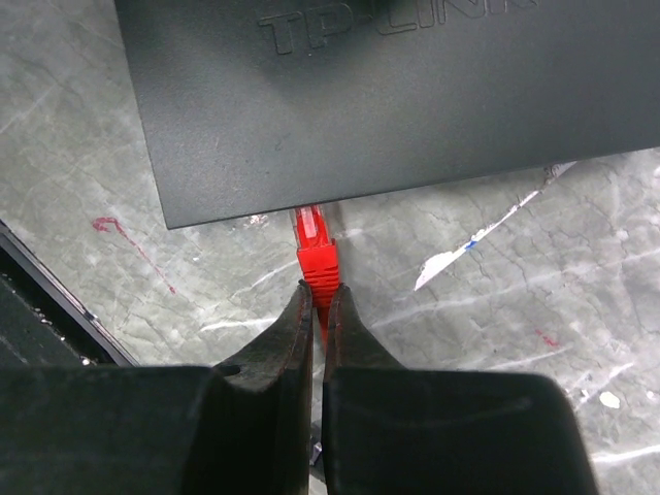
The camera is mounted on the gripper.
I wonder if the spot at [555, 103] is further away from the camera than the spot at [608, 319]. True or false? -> False.
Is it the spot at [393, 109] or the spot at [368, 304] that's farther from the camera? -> The spot at [368, 304].
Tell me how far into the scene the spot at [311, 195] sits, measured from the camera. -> Approx. 12.0 cm.
